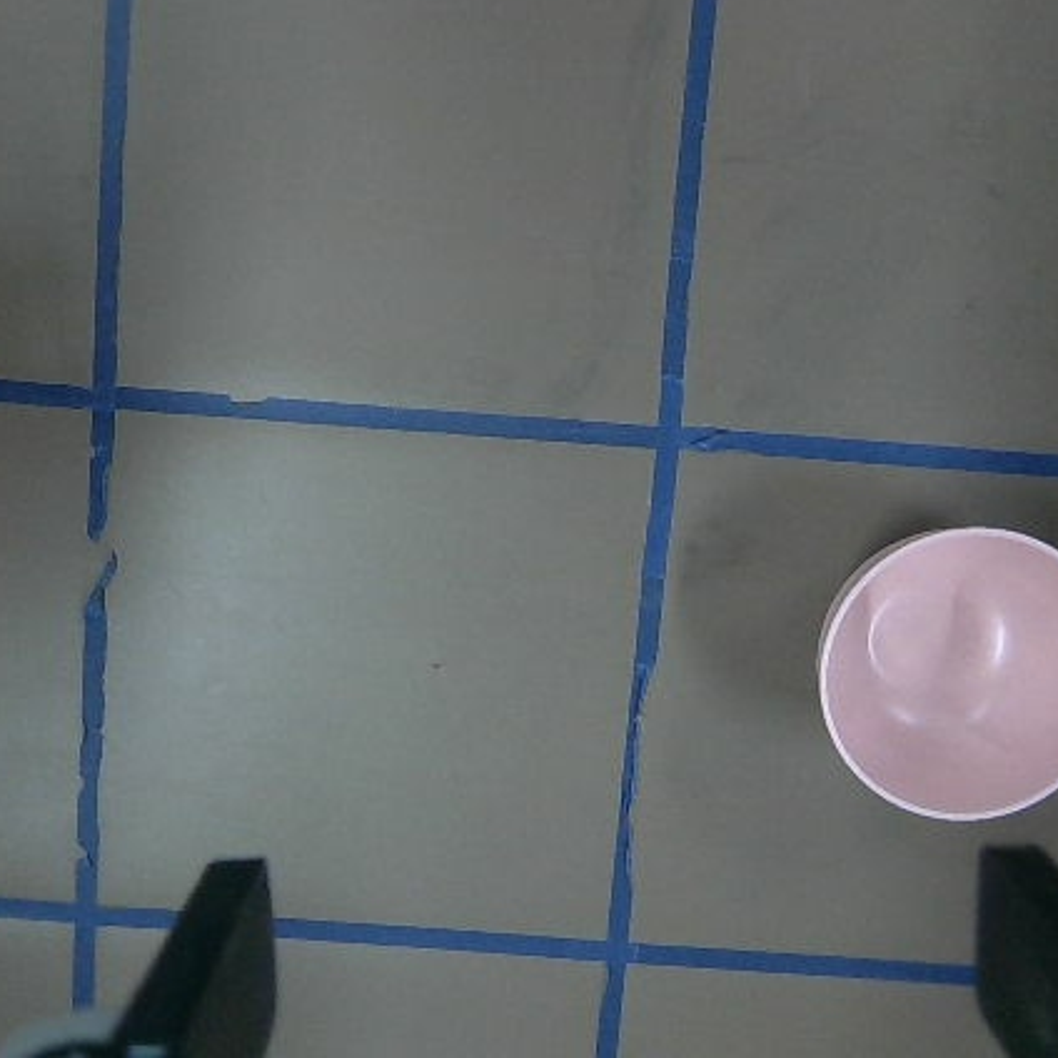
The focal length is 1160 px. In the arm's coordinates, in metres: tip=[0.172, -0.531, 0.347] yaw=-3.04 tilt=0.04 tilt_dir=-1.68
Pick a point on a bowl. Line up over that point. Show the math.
Bowl: pixel (966, 645)
Spot straight below the gripper: (559, 547)
Error right in the image ≈ 0.178 m
Error up in the image ≈ -0.047 m
Image right, in the arm's axes = (cos(yaw), sin(yaw)) = (cos(-3.04), sin(-3.04)) = (-0.995, -0.101)
Image up, in the arm's axes = (-sin(yaw), cos(yaw)) = (0.101, -0.995)
Move = error right · image right + error up · image up = 0.178 · (-0.995, -0.101) + (-0.047) · (0.101, -0.995) = (-0.182, 0.029) m
Target = tip + move = (0.172, -0.531) + (-0.182, 0.029) = (-0.010, -0.502) m
Length of the move = √((-0.182)² + 0.029²) = 0.184 m
Lined up to begin with (within 0.02 m)? 0.184 ≥ 0.02, so no
